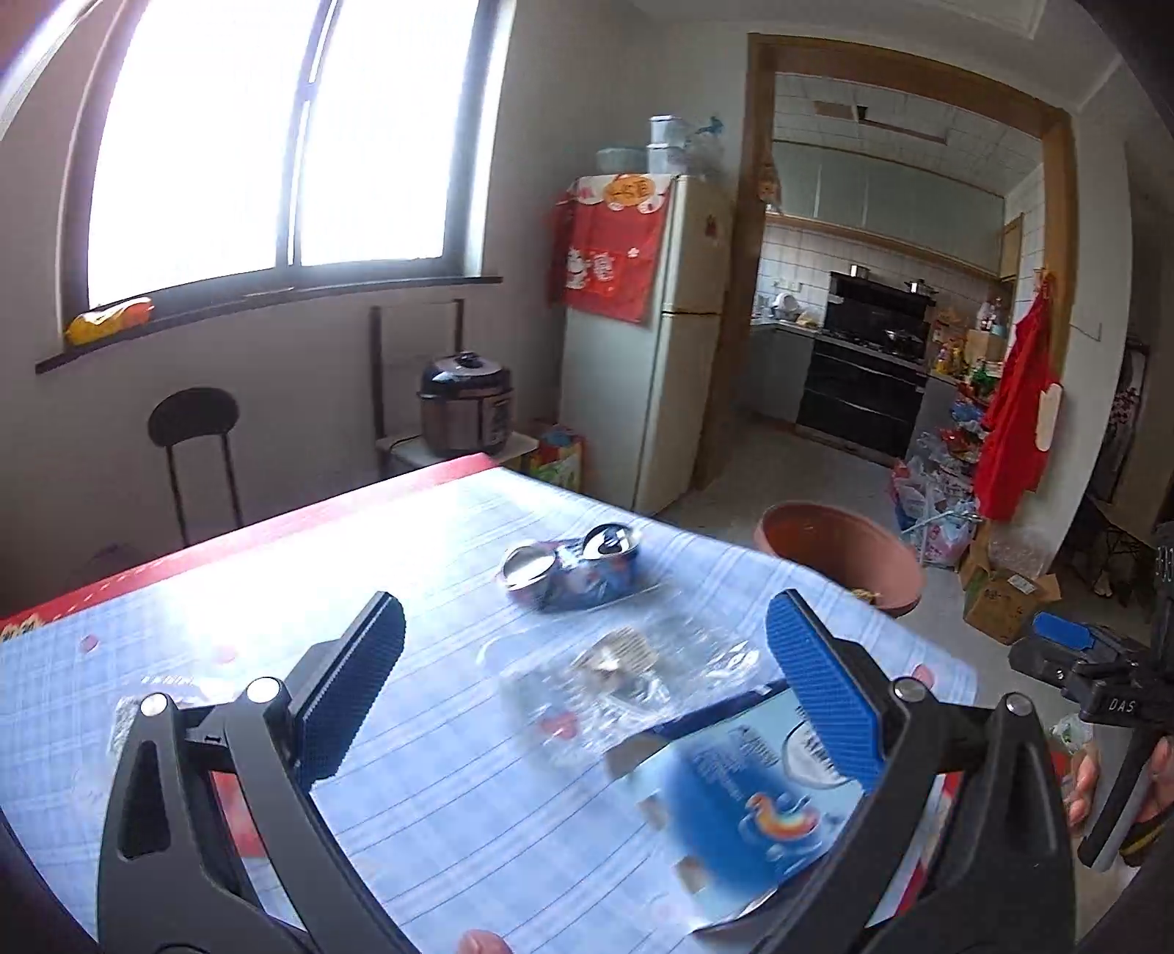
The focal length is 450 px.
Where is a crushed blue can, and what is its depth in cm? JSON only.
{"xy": [571, 569], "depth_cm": 38.9}
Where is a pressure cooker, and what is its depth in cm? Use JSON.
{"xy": [465, 404], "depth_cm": 118.7}
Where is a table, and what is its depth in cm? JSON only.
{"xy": [220, 608], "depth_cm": 28.6}
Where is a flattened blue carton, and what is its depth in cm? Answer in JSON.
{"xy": [740, 800], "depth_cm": 17.8}
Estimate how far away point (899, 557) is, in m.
0.54
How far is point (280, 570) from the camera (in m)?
0.35
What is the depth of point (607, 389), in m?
1.72
